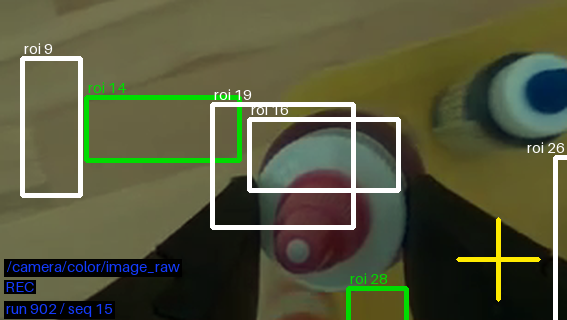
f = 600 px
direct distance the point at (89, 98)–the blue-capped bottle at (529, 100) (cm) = 20.3
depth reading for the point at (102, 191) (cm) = 29.4
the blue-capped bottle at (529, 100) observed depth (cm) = 19.7
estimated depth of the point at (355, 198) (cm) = 10.5
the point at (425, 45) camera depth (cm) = 29.8
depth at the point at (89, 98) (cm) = 29.4
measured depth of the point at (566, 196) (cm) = 29.7
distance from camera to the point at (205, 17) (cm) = 29.6
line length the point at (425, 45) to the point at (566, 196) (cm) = 9.9
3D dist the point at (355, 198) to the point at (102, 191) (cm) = 21.5
